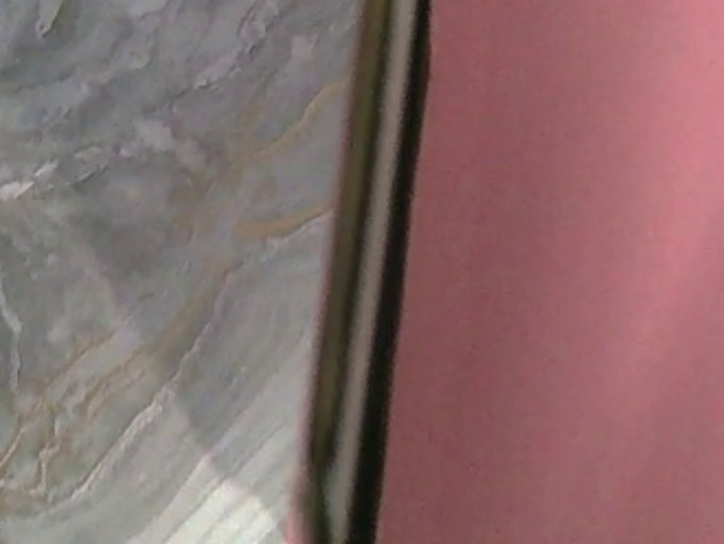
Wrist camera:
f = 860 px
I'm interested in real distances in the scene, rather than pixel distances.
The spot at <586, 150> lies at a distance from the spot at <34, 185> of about 16 cm.
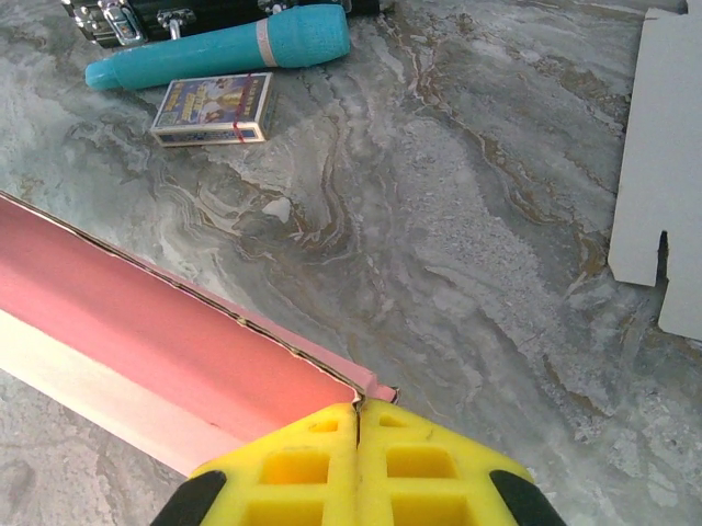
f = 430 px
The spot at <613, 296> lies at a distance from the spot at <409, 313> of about 11 cm.
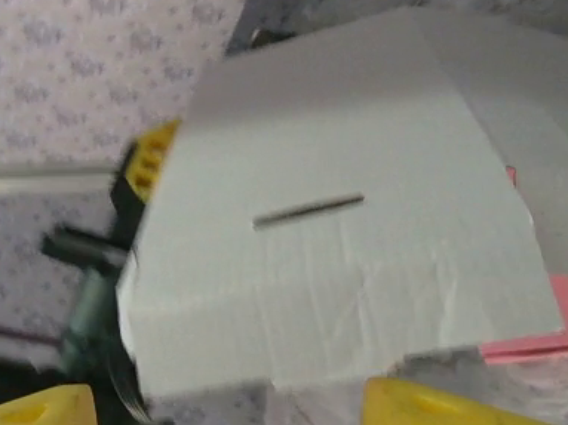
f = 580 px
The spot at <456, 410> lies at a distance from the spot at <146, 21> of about 69 cm.
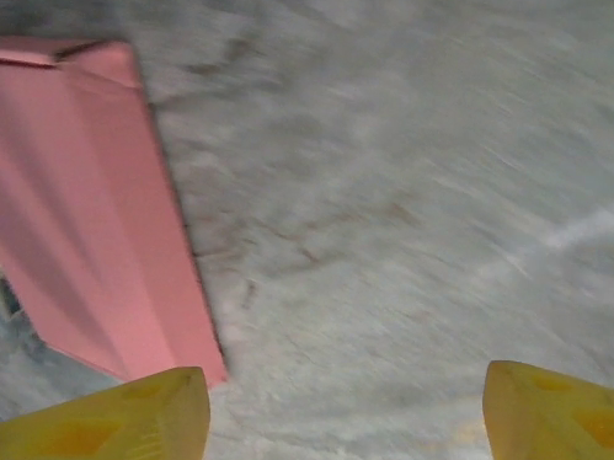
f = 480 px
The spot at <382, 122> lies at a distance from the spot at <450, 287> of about 7 cm.
